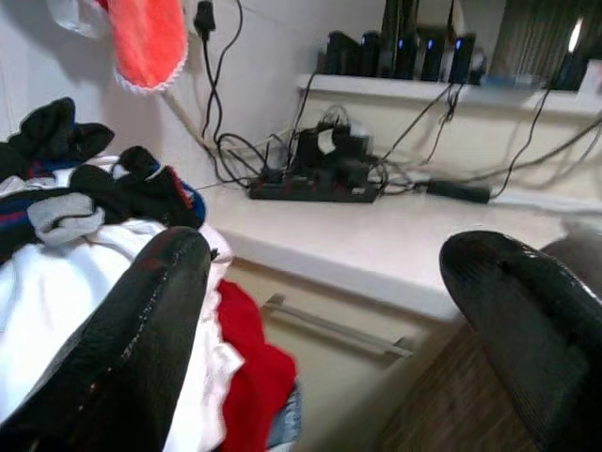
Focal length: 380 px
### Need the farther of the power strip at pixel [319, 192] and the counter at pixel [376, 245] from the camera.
power strip

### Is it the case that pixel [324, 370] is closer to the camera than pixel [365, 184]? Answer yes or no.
Yes

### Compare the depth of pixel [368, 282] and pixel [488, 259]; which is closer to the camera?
pixel [488, 259]

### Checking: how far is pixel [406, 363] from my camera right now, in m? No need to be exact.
0.46

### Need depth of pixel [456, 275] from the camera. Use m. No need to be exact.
0.10

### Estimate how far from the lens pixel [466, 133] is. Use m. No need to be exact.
0.84

